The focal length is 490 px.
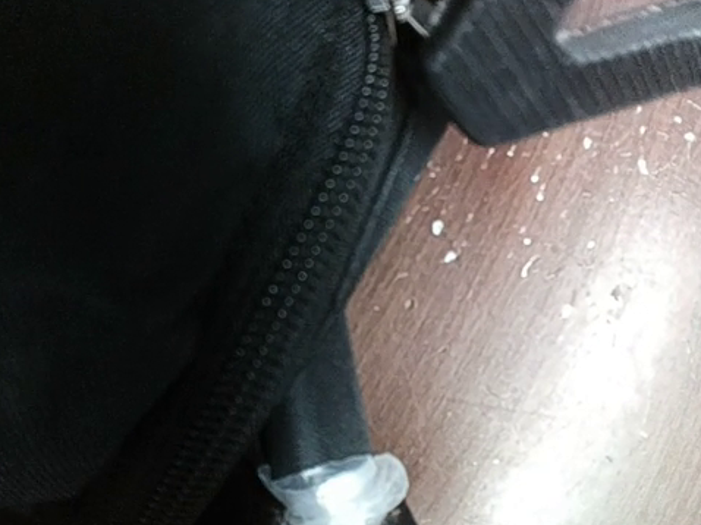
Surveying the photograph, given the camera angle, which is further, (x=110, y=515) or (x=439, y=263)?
(x=439, y=263)

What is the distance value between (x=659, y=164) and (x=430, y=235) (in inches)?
3.35

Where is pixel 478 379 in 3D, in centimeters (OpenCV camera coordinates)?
(3.9, 3.5, 14.3)

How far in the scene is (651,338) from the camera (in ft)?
0.451

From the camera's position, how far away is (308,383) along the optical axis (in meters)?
0.077

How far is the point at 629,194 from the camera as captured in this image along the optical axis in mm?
145

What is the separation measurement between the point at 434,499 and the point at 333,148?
0.385 feet

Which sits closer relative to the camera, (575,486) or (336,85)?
(336,85)

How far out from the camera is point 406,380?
0.146 metres

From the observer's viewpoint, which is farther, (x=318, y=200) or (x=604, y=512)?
(x=604, y=512)

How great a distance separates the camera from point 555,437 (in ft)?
0.450

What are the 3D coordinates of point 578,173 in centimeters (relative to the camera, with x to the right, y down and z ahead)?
(7.5, -2.9, 14.8)

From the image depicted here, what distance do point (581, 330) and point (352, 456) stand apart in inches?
3.82

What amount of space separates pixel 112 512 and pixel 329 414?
0.039m

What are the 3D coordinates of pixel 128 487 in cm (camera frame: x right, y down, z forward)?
(-3.4, 3.5, 6.5)

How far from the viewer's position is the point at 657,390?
5.30 inches

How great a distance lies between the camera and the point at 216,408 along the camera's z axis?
0.217 ft

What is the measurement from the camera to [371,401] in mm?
146

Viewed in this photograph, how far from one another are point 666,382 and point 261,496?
0.131 meters

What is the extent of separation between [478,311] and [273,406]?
89 millimetres

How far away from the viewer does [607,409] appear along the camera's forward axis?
5.36 inches
